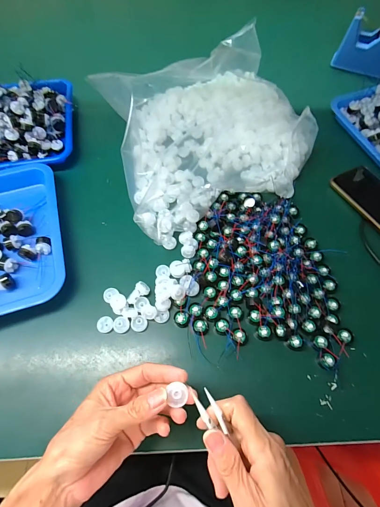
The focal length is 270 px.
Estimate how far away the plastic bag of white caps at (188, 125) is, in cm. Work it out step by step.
Endpoints: (125, 184), (316, 120)
Physical span ≈ 35.0 cm
Span in the image = √((316 - 125)² + (184 - 120)²) = 201 px
Depth = focal length × physical span / span in the image = 270 × 35.0 / 201 = 47.0 cm
